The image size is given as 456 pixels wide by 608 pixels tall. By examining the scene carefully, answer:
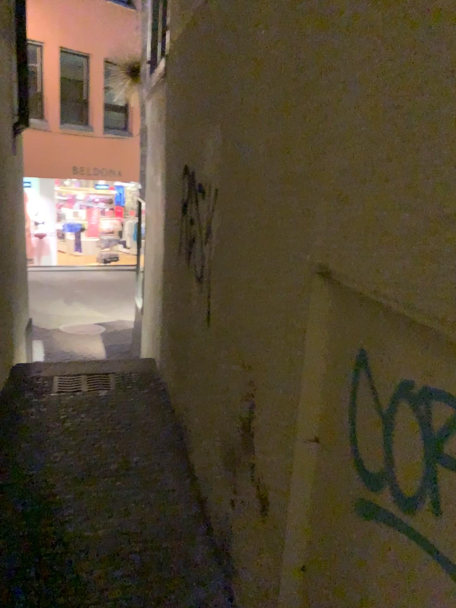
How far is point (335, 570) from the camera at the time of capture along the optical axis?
1.38m

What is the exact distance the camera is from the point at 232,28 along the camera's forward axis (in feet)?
6.54

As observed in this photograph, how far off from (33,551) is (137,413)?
1.50 metres

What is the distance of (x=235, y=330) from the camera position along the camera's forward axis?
80.9 inches

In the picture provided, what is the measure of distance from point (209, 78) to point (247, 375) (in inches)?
57.6

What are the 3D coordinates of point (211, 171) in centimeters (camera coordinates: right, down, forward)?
(-8, -61, 243)

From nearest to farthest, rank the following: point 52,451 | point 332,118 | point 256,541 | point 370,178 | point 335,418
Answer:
point 370,178, point 332,118, point 335,418, point 256,541, point 52,451

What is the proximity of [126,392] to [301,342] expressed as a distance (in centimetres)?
299

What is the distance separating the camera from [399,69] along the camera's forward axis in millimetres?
949

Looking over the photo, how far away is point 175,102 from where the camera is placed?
343 cm

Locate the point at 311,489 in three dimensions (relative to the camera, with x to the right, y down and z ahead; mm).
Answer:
(252, 576, 1518)

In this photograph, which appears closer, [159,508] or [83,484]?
[159,508]

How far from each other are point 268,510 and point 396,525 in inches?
25.6

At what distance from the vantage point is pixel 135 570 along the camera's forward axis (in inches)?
88.5

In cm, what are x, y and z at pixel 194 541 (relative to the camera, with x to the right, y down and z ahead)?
(-16, 118, 244)

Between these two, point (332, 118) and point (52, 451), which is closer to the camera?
point (332, 118)

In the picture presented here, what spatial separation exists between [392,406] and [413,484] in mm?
162

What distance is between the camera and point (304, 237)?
1.38 metres

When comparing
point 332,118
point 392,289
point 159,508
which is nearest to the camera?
point 392,289

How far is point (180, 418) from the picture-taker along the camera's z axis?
3.56 meters

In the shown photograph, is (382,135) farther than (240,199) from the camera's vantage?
No

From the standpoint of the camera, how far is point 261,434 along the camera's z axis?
5.58 ft

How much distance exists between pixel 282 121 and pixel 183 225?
70.5 inches
